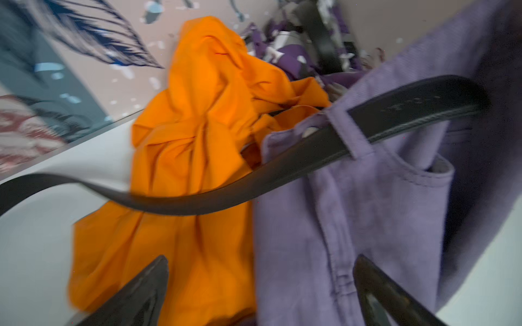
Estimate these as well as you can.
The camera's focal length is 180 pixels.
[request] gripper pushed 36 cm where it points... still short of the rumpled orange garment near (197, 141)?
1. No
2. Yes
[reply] 1.
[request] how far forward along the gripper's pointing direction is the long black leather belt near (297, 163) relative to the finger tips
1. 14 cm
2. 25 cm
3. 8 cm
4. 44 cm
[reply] 3.
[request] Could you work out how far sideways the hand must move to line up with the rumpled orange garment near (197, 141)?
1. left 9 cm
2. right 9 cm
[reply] 1.
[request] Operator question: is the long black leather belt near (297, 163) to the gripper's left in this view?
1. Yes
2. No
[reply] 2.
